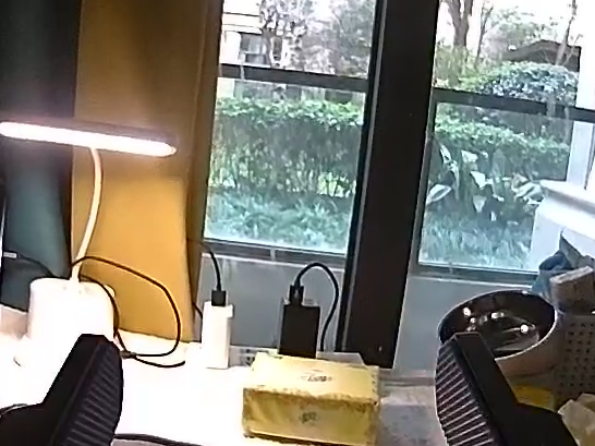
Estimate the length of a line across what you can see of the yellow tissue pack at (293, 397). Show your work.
Physical size ≈ 11.8 cm
Endpoints: (242, 392), (378, 407)
Size in the image = √((378 − 242)² + (407 − 392)²) = 137 px
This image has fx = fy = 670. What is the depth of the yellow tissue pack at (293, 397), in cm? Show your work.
Depth = focal length × physical size ÷ size in the image = 670 × 11.8 ÷ 137 = 57.7 cm
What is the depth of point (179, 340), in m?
0.719
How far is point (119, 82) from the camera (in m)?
0.667
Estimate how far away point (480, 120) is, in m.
2.419
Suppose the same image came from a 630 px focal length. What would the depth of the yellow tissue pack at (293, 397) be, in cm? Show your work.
Depth = focal length × physical size ÷ size in the image = 630 × 11.8 ÷ 137 = 54.3 cm
